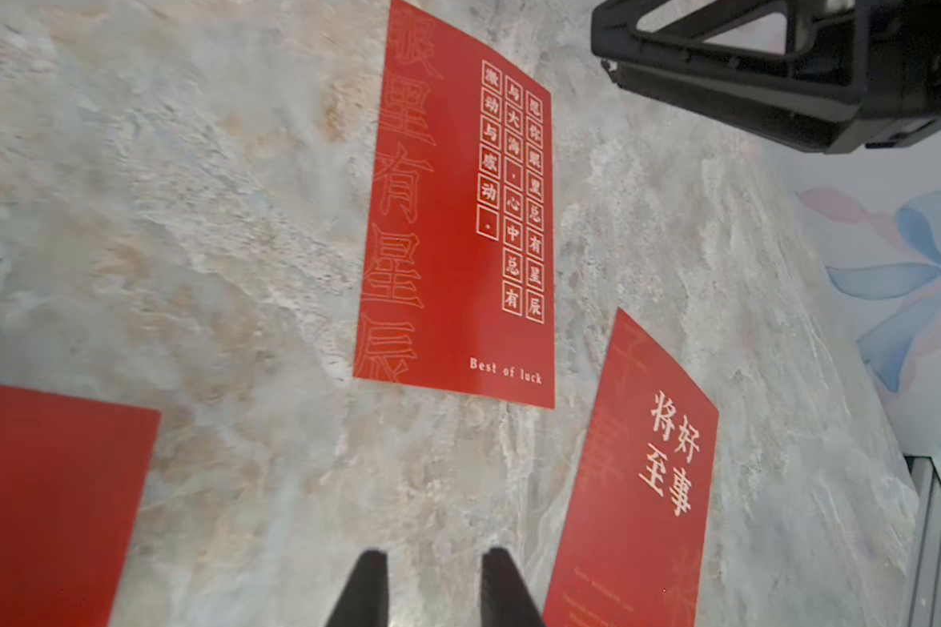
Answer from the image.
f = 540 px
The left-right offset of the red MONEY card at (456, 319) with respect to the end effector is 0.7 cm to the right.
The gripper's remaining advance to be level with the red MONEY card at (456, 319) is 10.5 cm.
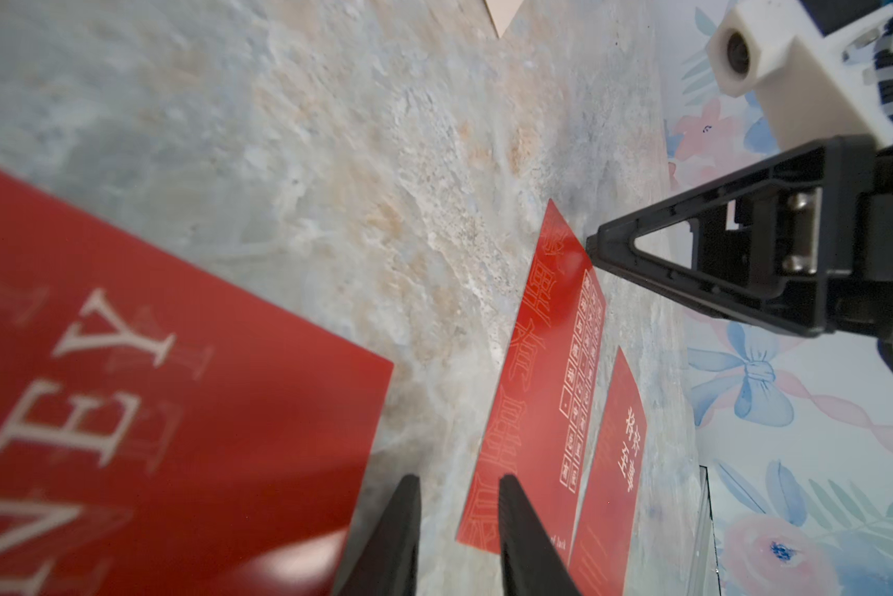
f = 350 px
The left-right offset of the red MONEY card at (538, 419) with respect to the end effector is 3.5 cm to the right.
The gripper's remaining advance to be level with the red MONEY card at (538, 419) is 5.1 cm.
